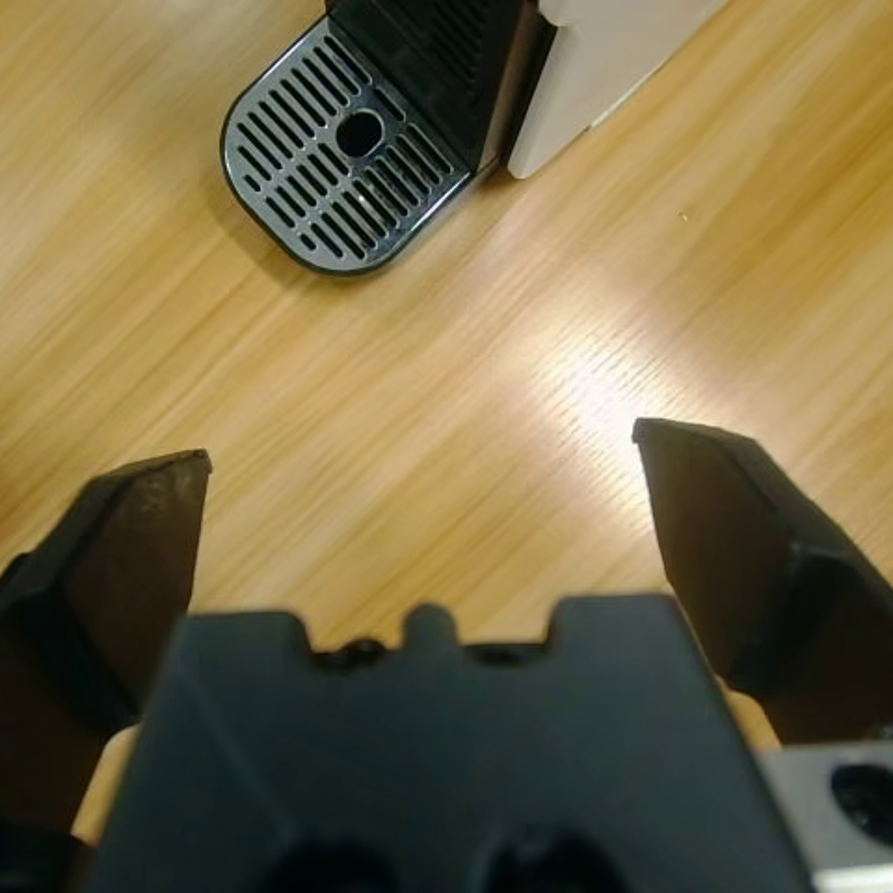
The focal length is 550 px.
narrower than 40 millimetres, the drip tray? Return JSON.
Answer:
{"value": false}
